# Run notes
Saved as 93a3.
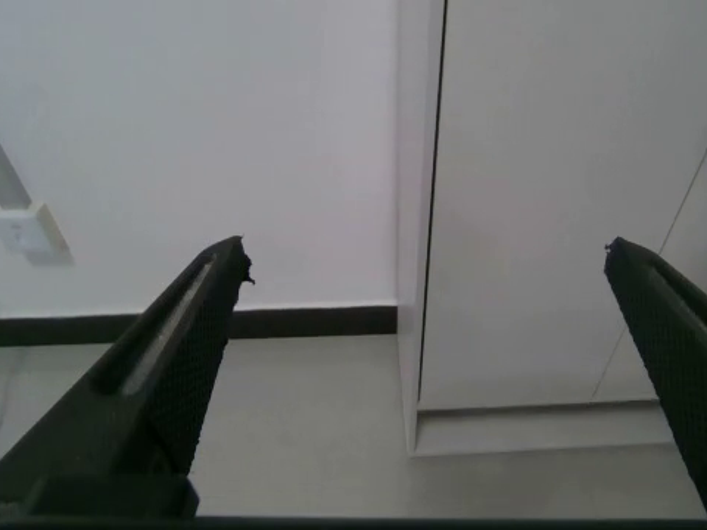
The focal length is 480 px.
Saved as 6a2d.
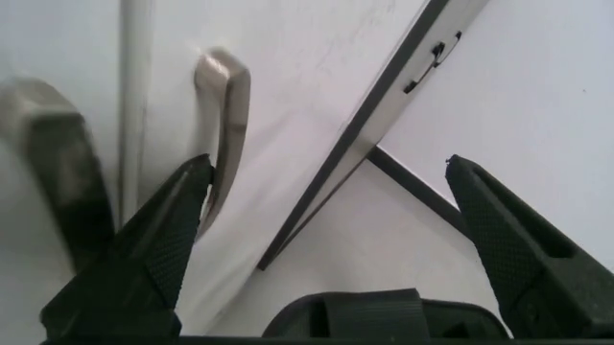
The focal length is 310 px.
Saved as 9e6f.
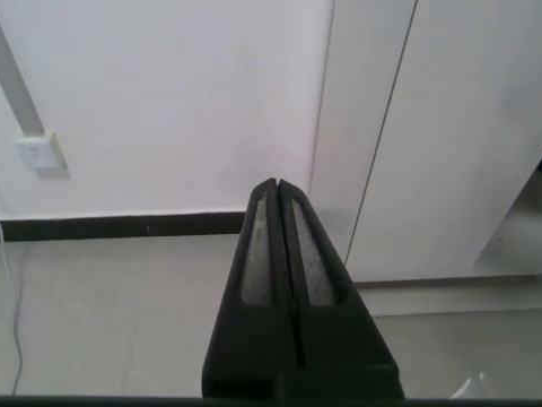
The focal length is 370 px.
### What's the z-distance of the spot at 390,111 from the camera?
0.400m.

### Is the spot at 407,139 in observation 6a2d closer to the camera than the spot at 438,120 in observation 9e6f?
No.

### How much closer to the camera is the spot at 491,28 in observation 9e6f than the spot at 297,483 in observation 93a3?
0.275m.

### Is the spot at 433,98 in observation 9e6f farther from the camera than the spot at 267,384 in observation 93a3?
No.

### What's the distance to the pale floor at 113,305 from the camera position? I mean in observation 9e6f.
0.672m.

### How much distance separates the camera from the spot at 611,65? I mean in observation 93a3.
0.320m.

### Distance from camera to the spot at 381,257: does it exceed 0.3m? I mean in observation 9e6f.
Yes.

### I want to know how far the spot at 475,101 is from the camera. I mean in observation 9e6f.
0.409m.

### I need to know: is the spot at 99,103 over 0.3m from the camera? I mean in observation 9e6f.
Yes.

